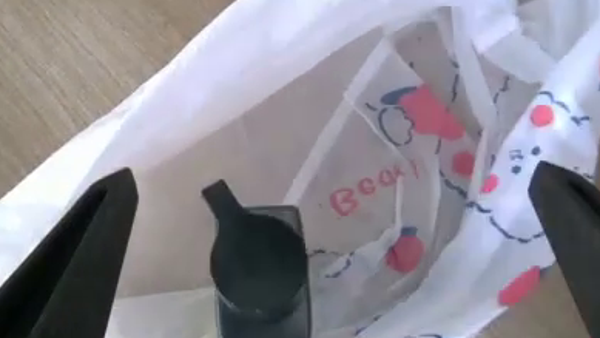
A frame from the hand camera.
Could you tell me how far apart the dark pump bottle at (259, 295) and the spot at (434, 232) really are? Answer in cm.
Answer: I'd say 15 cm.
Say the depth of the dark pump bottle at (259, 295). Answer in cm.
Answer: Roughly 16 cm from the viewpoint.
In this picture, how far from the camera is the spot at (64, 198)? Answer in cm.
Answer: Its depth is about 20 cm.
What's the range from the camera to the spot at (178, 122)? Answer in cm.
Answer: The camera is 22 cm from the spot at (178, 122).
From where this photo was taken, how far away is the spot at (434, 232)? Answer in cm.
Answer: I'd estimate 28 cm.
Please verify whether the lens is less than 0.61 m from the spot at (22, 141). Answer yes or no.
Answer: Yes.
